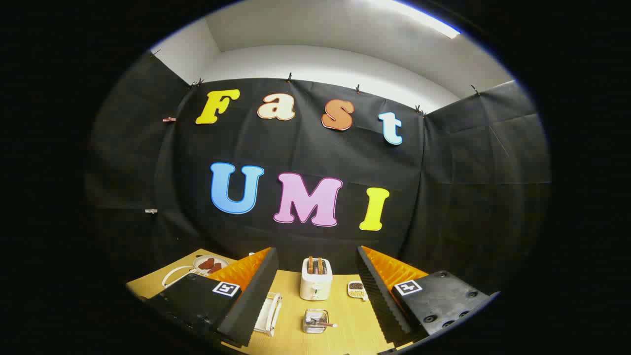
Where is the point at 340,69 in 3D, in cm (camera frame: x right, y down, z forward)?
(15.8, -102.1, 94.6)

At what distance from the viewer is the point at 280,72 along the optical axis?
891 mm

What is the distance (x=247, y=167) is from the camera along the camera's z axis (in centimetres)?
81.6

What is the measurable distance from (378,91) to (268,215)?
1.22 meters

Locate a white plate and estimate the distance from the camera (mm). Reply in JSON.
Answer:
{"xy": [210, 264], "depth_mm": 580}

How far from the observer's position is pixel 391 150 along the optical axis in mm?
942

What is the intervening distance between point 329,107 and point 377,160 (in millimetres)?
480

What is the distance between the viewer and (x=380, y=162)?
92.6 cm

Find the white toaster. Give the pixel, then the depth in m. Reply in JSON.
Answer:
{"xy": [316, 280], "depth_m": 0.495}

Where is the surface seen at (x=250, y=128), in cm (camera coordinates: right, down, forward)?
(-40.7, -37.1, 82.8)

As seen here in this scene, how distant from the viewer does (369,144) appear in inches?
36.25

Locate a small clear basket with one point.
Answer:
[315,321]

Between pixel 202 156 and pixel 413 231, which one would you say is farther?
pixel 413 231

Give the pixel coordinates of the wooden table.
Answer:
(345, 328)

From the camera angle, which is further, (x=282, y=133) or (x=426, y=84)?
(x=426, y=84)

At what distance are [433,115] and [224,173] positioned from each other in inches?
59.95

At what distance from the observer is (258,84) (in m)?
0.84

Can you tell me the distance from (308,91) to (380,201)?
919 millimetres

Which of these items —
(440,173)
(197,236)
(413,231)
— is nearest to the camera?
(197,236)

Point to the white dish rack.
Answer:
[268,313]

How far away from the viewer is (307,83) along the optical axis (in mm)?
880

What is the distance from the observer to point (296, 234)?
83.6 centimetres
